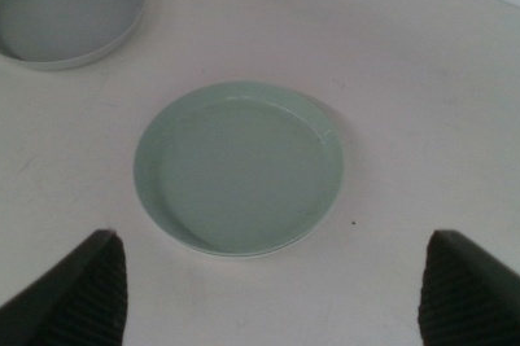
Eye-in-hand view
Along the approach direction, how far is the green bowl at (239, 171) past the fingertips? In inches, please. Format: JSON
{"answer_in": 15}
Is the gripper currently to the right of the green bowl, so that it must move left? Format: JSON
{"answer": true}
